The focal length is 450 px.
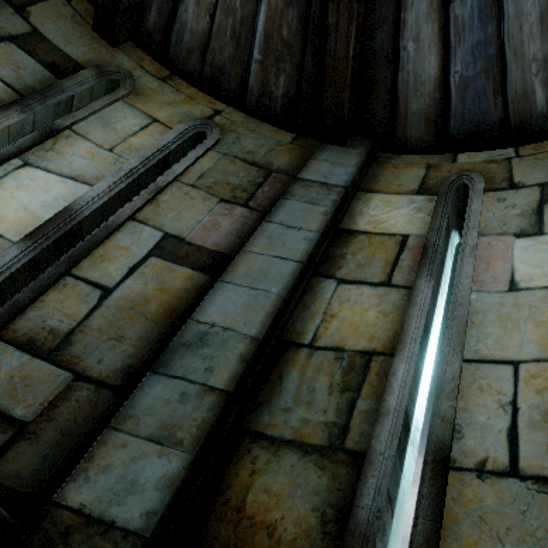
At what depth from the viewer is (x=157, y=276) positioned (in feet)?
10.4

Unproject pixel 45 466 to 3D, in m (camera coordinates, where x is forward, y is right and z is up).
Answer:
(2.16, -1.04, -0.91)

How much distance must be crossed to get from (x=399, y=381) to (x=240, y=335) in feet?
3.05

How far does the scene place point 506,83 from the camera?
12.5 feet

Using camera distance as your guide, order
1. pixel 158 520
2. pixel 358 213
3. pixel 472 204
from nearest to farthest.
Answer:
pixel 158 520 → pixel 472 204 → pixel 358 213

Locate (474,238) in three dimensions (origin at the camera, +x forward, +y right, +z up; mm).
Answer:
(3050, 1410, 242)

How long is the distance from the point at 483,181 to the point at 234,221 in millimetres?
2083

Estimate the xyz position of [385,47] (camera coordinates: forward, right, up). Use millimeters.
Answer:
(4062, 997, 1963)

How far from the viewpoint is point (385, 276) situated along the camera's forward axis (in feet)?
9.98

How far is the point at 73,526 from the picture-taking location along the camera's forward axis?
1833 mm

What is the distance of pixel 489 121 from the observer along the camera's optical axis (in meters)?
4.04

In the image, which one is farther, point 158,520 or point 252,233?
point 252,233

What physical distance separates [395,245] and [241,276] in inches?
46.4

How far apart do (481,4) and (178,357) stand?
11.6ft

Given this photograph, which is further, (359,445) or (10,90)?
(10,90)

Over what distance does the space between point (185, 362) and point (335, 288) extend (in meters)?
1.13

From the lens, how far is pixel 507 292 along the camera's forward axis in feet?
8.43

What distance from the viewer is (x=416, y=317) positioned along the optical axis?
2.60 m

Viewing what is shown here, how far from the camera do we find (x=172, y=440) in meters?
2.10

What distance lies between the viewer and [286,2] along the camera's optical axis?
13.8 feet

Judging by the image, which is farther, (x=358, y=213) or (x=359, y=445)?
(x=358, y=213)

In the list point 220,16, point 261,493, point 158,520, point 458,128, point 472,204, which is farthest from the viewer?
point 220,16

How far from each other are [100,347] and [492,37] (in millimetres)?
3756
